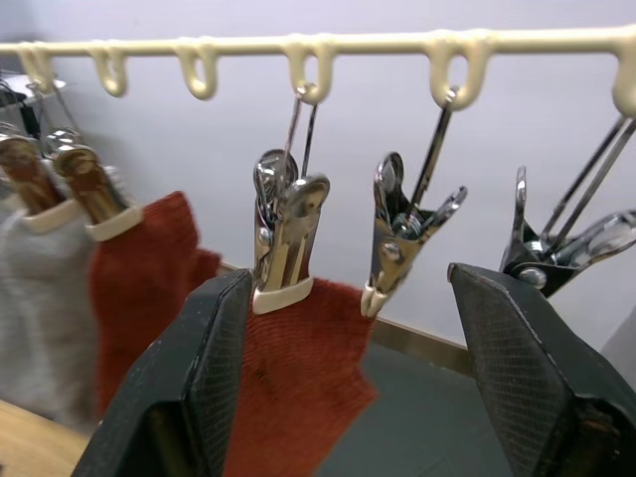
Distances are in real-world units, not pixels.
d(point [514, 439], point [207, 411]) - 57mm
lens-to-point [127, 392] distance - 62mm
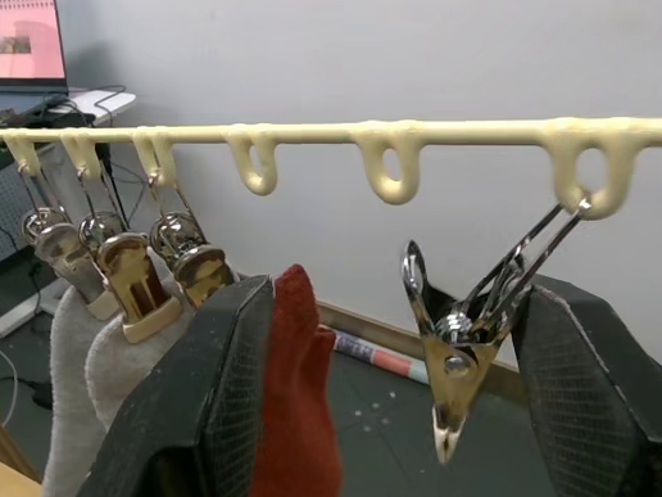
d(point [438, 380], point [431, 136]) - 48mm
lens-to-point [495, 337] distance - 95mm
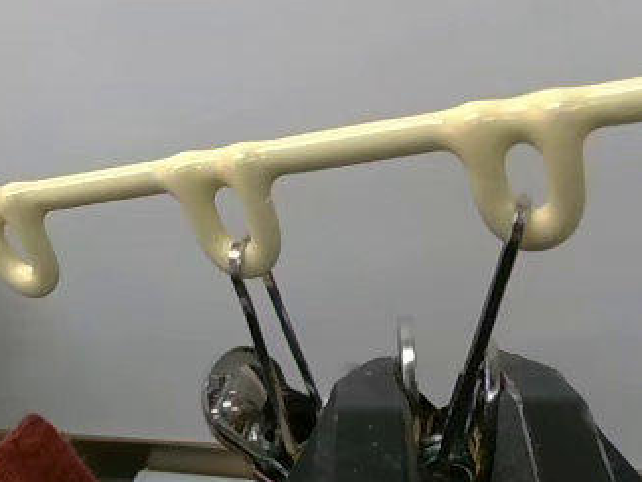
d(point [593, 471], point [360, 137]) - 70mm
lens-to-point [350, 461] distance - 73mm
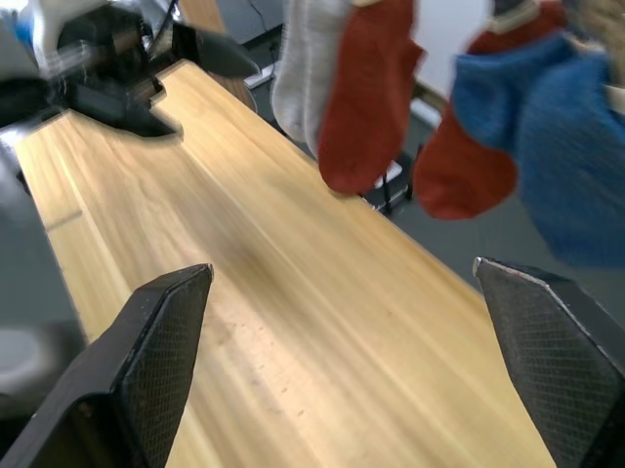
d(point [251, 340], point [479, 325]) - 191mm
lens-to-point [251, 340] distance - 332mm
